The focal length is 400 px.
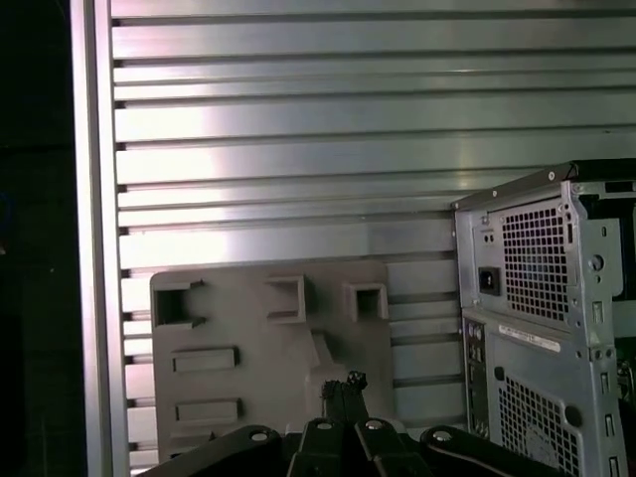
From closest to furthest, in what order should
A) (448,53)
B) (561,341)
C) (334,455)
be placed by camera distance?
(334,455) < (561,341) < (448,53)

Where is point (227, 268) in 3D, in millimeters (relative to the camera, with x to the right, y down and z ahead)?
(-82, 23, 361)

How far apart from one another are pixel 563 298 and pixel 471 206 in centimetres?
11.8

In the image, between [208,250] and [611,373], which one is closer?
[611,373]

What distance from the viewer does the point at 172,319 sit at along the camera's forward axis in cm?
34.3

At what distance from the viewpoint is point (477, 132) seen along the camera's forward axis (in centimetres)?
38.5

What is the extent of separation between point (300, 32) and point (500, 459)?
0.39 metres

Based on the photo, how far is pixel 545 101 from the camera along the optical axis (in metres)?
0.39

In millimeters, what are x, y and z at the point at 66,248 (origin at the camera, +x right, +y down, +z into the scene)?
(-727, 15, 1133)

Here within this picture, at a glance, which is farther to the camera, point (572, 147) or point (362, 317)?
point (572, 147)

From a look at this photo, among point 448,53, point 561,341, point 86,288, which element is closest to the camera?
point 561,341

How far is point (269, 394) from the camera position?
0.36 metres

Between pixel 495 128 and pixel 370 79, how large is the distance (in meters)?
0.13

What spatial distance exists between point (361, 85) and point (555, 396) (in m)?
0.30

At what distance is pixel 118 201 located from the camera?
365 mm

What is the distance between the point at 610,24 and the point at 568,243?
1.067 feet

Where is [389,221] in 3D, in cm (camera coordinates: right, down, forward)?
(6.9, -2.2, 37.7)

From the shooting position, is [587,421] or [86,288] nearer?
[587,421]

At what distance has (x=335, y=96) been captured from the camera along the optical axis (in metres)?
0.38

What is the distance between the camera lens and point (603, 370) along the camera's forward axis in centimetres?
20.9

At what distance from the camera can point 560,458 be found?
0.24 metres

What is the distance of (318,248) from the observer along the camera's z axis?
14.63 inches

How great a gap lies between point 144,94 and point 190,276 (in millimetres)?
178
